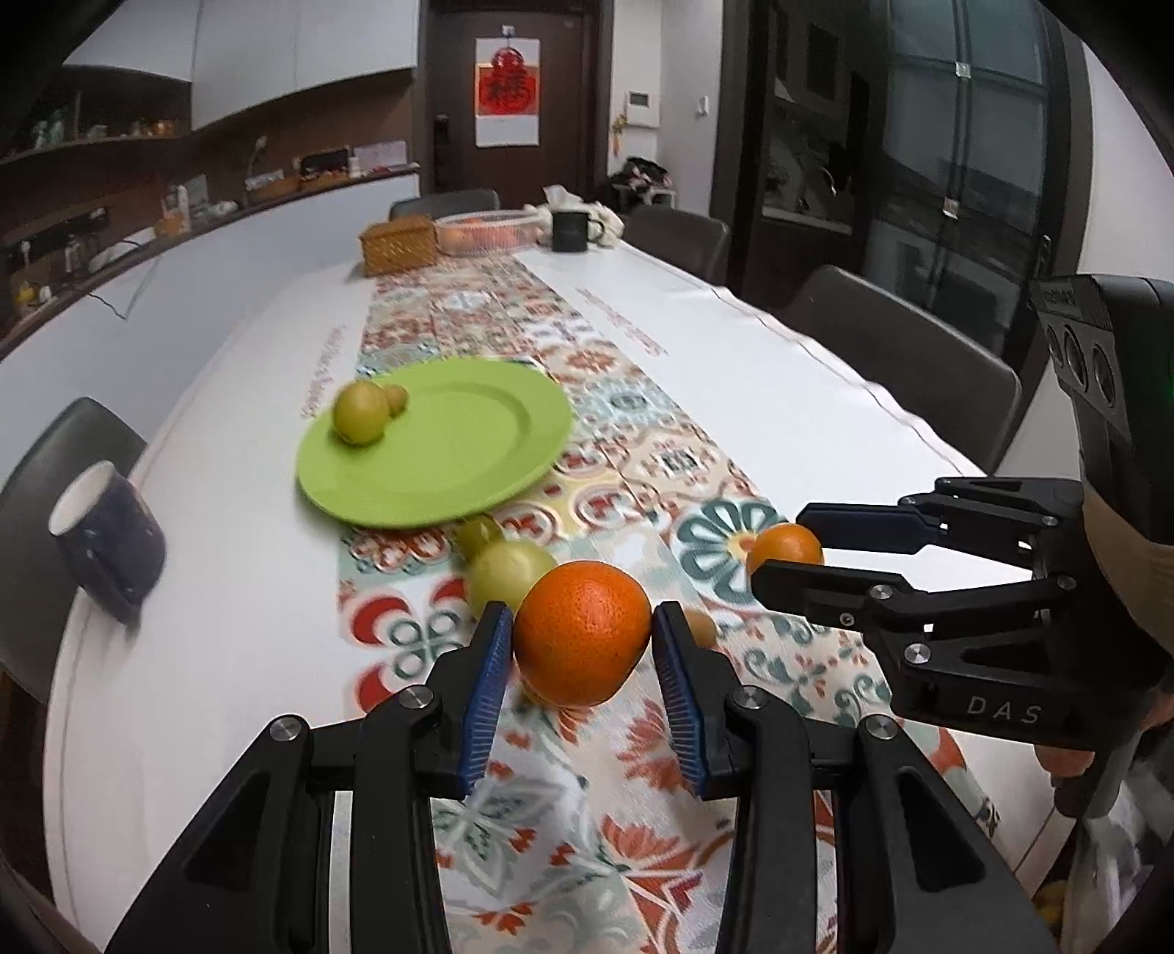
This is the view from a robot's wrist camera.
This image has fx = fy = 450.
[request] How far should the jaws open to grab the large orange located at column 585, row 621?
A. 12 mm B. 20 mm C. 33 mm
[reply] C. 33 mm
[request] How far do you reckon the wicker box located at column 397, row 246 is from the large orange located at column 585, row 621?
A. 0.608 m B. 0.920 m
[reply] B. 0.920 m
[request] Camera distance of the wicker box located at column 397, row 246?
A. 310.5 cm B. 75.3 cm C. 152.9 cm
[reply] B. 75.3 cm
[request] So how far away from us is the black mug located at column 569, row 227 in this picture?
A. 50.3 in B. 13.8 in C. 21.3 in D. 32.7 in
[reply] D. 32.7 in
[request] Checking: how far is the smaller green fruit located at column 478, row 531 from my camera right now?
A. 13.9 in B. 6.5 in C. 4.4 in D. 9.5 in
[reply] D. 9.5 in
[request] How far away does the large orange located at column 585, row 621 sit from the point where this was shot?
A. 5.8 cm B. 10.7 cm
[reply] B. 10.7 cm
